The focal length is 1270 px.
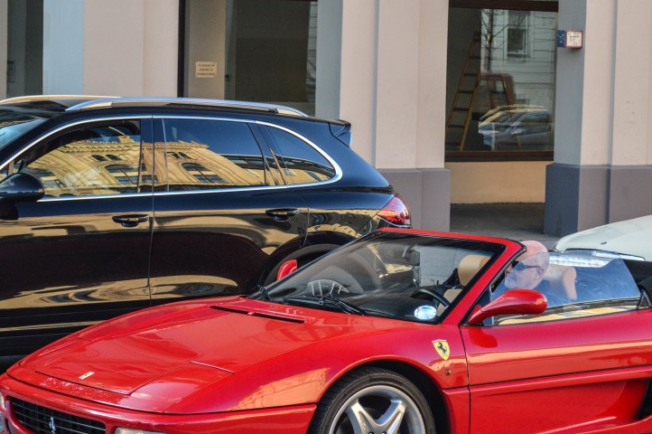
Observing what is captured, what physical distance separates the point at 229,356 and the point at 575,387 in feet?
5.32

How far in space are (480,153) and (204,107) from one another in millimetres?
11731

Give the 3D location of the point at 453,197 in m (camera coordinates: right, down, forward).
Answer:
(1.97, -0.30, 19.51)

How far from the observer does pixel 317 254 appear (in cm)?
879

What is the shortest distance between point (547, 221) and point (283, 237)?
909 cm

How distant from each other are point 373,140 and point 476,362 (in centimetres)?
1024

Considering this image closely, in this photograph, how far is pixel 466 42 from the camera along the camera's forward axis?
19878mm

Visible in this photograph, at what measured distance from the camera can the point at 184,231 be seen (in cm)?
828

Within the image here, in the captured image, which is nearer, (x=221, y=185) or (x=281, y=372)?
(x=281, y=372)

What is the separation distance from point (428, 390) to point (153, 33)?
10.1 m

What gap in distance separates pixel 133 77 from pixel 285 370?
33.1 feet

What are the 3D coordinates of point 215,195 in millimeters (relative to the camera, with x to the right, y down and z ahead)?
(-730, -140, 8481)

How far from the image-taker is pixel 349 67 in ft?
50.9

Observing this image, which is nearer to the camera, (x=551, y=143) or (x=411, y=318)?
(x=411, y=318)

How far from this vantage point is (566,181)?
1686cm

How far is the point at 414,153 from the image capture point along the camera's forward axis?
15918 mm

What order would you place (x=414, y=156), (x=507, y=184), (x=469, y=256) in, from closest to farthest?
(x=469, y=256) < (x=414, y=156) < (x=507, y=184)

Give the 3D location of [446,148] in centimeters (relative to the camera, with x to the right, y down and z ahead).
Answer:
(188, -107, 1971)

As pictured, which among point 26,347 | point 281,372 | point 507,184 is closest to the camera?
point 281,372

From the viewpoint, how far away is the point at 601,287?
616 centimetres

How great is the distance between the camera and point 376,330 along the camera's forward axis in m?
5.48

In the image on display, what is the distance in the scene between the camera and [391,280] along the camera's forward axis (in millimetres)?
6143

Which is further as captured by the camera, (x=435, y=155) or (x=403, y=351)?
(x=435, y=155)
